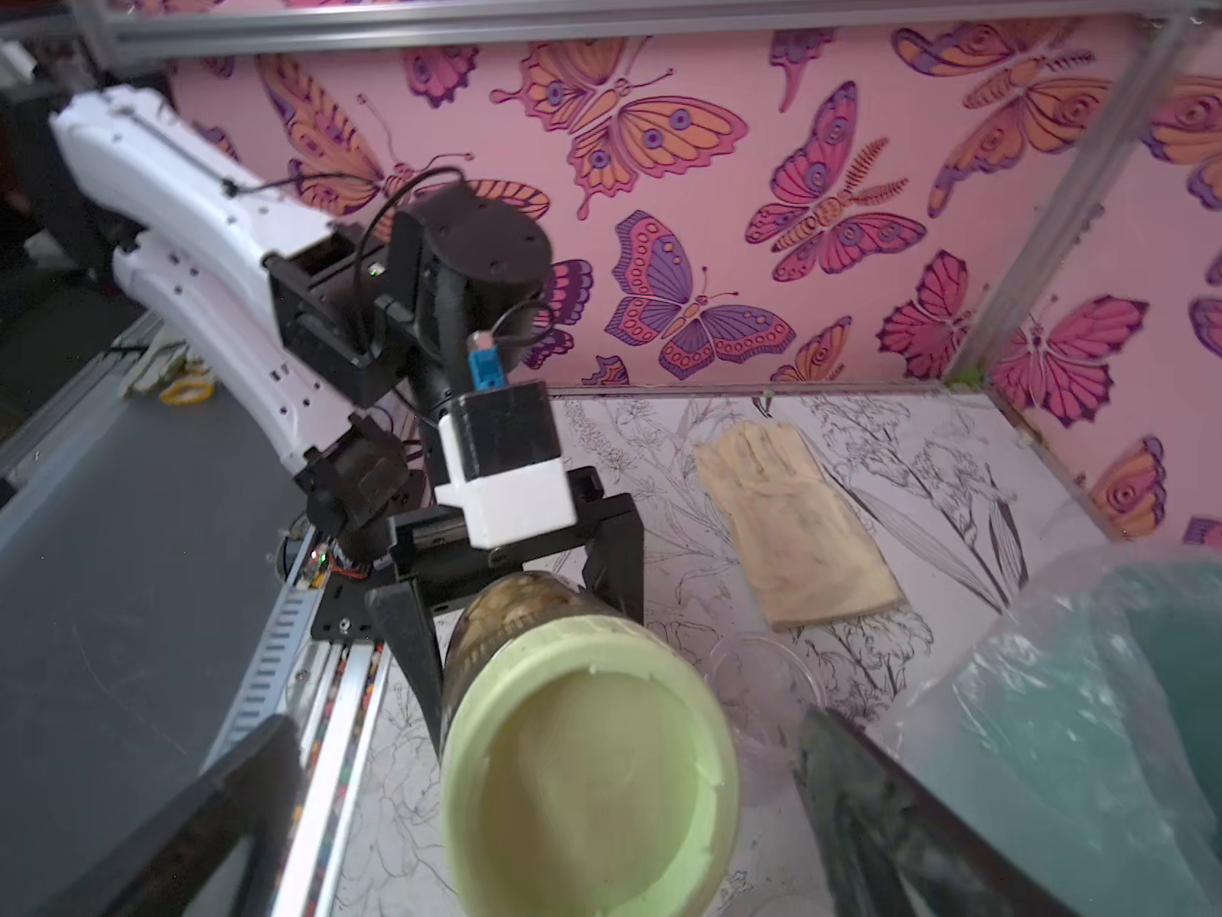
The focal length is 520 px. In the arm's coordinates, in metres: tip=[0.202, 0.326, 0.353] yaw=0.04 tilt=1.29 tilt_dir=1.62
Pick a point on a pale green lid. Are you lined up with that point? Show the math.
Pale green lid: pixel (589, 778)
Spot straight below the gripper: (556, 849)
Error right in the image ~ 0.010 m
Error up in the image ~ 0.014 m
Image right, in the arm's axes = (cos(yaw), sin(yaw)) = (cos(0.04), sin(0.04)) = (0.999, 0.040)
Image up, in the arm's axes = (-sin(yaw), cos(yaw)) = (-0.040, 0.999)
Move = error right * image right + error up * image up = 0.010 * (0.999, 0.040) + 0.014 * (-0.040, 0.999) = (0.009, 0.014) m
Goal = tip + move = (0.202, 0.326) + (0.009, 0.014) = (0.211, 0.340) m
Distance to move = sqrt(0.009**2 + 0.014**2) = 0.017 m
Lined up (within 0.02 m)? 0.017 < 0.02, so yes
